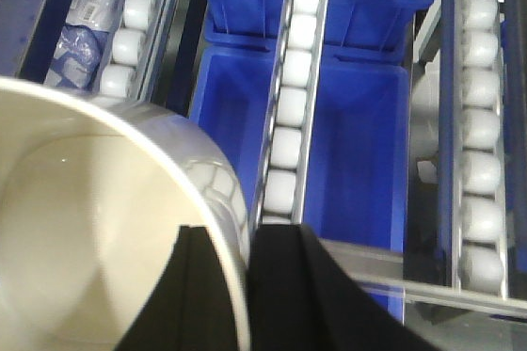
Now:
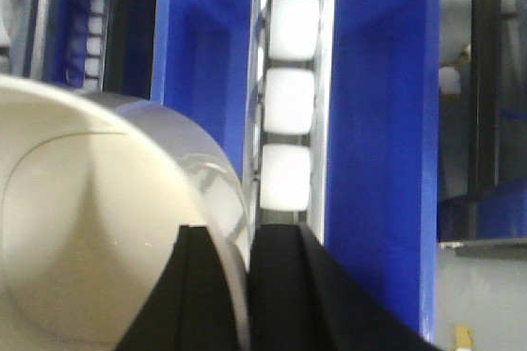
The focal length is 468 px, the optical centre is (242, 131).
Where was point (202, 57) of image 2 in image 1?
[225, 118]
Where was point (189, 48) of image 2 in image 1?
[216, 107]
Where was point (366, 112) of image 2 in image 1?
[353, 172]
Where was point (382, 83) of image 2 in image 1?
[366, 150]
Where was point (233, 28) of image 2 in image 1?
[252, 98]
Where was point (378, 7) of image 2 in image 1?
[364, 87]
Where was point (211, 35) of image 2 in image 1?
[234, 102]
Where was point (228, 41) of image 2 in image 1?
[246, 108]
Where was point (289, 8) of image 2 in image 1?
[298, 23]
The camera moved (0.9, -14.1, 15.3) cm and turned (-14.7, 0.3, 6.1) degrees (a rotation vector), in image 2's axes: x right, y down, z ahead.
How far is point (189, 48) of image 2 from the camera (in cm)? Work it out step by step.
In image 1: (216, 107)
Lens distortion: small
With the camera's turn undone = (216, 107) rotated by (14.7, -0.3, -6.1) degrees = (203, -14)
Disparity in y = -14 − 48 = -62 px
Pixels from centre = -14 − 131 = -145 px
Depth = (focal length × move down − pixels from centre × move ahead) / disparity = (468 × (-14.1) − (-145) × 15.3) / (-62) = (-6598.8 − (-2218.5)) / (-62) = -4380.3 / (-62) = 70.7 cm
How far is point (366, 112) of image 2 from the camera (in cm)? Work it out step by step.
In image 1: (353, 172)
Lens distortion: small
With the camera's turn undone = (353, 172) rotated by (14.7, -0.3, -6.1) degrees = (349, 39)
Disparity in y = 39 − 112 = -73 px
Pixels from centre = 39 − 131 = -92 px
Depth = (focal length × move down − pixels from centre × move ahead) / disparity = (468 × (-14.1) − (-92) × 15.3) / (-73) = (-6598.8 − (-1407.6)) / (-73) = -5191.2 / (-73) = 71.1 cm
